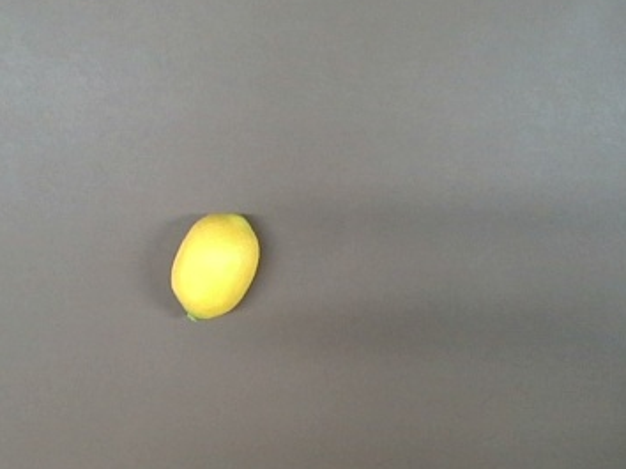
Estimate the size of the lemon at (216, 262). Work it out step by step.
True size ≈ 8.8 cm
Edge pixels: (189, 317), (240, 216)
Size in the image = √((240 - 189)² + (317 - 216)²) = 113 px
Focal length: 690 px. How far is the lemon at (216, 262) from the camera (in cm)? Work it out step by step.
Distance from the camera = focal length · true size / size in the image = 690 · 8.8 / 113 = 53.7 cm
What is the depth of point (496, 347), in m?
0.59
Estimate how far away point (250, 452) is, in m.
0.60
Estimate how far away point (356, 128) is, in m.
0.56
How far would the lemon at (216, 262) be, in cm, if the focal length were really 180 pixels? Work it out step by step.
Distance from the camera = focal length · true size / size in the image = 180 · 8.8 / 113 = 14.0 cm
